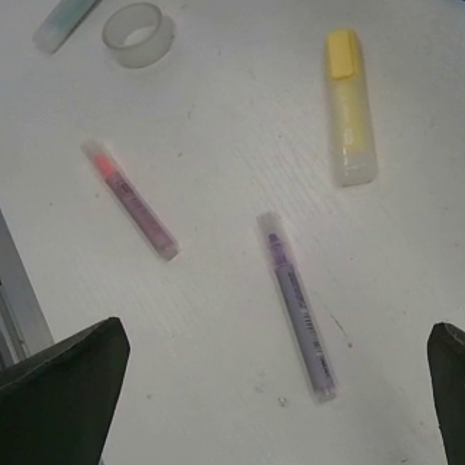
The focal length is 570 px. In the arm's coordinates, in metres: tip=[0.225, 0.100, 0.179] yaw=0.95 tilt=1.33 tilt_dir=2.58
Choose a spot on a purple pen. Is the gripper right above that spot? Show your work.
Purple pen: pixel (297, 306)
Going straight down, the gripper lands at: (356, 435)
Gap right in the picture ≈ -0.031 m
Gap up in the picture ≈ 0.071 m
Picture right, in the arm's axes = (cos(yaw), sin(yaw)) = (cos(0.95), sin(0.95)) = (0.582, 0.813)
Picture up, in the arm's axes = (-sin(yaw), cos(yaw)) = (-0.813, 0.582)
Move = gap right · picture right + gap up · picture up = -0.031 · (0.582, 0.813) + 0.071 · (-0.813, 0.582) = (-0.076, 0.016) m
New position = tip + move = (0.225, 0.100) + (-0.076, 0.016) = (0.149, 0.116) m
Length of the move = √((-0.076)² + 0.016²) = 0.078 m
Lined up (within 0.02 m)? 0.078 ≥ 0.02, so no
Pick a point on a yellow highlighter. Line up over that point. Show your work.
Yellow highlighter: pixel (349, 128)
Going straight down, the gripper lands at: (356, 435)
Gap right in the picture ≈ 0.003 m
Gap up in the picture ≈ 0.183 m
Picture right, in the arm's axes = (cos(yaw), sin(yaw)) = (cos(0.95), sin(0.95)) = (0.582, 0.813)
Picture up, in the arm's axes = (-sin(yaw), cos(yaw)) = (-0.813, 0.582)
Move = gap right · picture right + gap up · picture up = 0.003 · (0.582, 0.813) + 0.183 · (-0.813, 0.582) = (-0.147, 0.109) m
New position = tip + move = (0.225, 0.100) + (-0.147, 0.109) = (0.078, 0.209) m
Length of the move = √((-0.147)² + 0.109²) = 0.183 m
Lined up to begin with (within 0.02 m)? 0.183 ≥ 0.02, so no
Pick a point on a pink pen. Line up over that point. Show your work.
Pink pen: pixel (132, 199)
Going straight down, the gripper lands at: (356, 435)
Gap right in the picture ≈ -0.147 m
Gap up in the picture ≈ 0.157 m
Picture right, in the arm's axes = (cos(yaw), sin(yaw)) = (cos(0.95), sin(0.95)) = (0.582, 0.813)
Picture up, in the arm's axes = (-sin(yaw), cos(yaw)) = (-0.813, 0.582)
Move = gap right · picture right + gap up · picture up = -0.147 · (0.582, 0.813) + 0.157 · (-0.813, 0.582) = (-0.213, -0.028) m
New position = tip + move = (0.225, 0.100) + (-0.213, -0.028) = (0.012, 0.072) m
Length of the move = √((-0.213)² + (-0.028)²) = 0.215 m
Lined up to begin with (within 0.02 m)? 0.215 ≥ 0.02, so no
